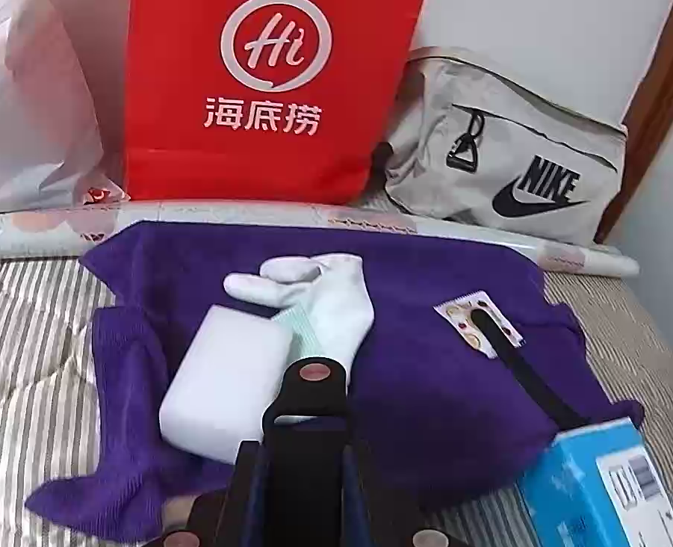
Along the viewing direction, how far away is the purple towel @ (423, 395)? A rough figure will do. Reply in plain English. 12 inches, roughly.
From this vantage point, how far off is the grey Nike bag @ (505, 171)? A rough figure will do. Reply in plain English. Around 17 inches.
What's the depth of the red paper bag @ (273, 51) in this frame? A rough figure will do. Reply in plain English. Roughly 13 inches.
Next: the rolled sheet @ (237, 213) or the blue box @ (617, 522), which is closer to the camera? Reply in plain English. The blue box is closest.
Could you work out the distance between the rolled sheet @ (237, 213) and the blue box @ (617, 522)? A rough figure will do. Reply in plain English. About 13 inches.
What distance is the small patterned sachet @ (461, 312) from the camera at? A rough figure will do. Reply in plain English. Maybe 15 inches.
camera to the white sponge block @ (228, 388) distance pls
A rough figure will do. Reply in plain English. Somewhere near 8 inches.
